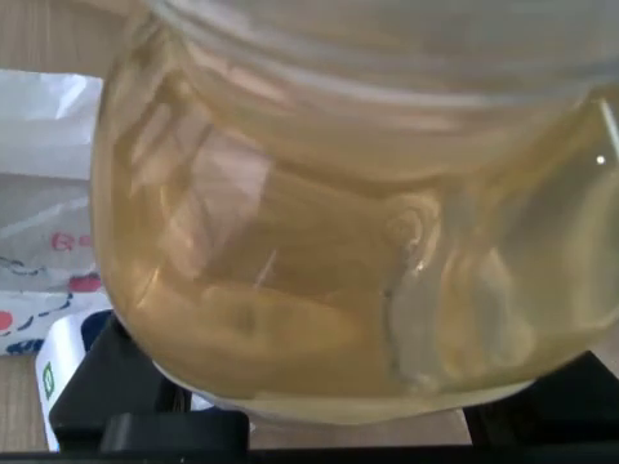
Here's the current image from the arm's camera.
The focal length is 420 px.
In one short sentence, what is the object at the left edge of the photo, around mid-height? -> It appears to be a white plastic bag or wrapper with red and blue printing.
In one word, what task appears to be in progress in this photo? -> Grasping
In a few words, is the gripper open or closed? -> Open, with its fingers apart
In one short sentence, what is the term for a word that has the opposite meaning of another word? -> Such a word is called an antonym.
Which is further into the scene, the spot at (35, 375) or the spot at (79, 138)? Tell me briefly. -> That would be the spot at (79, 138).
